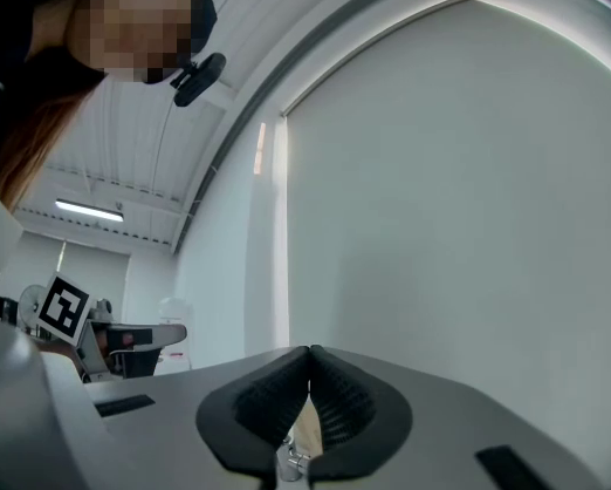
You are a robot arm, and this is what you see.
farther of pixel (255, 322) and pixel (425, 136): Pixel (255, 322).
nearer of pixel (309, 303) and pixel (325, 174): Pixel (309, 303).
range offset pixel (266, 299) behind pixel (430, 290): 12.3 inches.
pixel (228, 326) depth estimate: 25.9 inches.
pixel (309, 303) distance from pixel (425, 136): 26.0 inches.
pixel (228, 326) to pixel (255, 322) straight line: 6.6 inches.
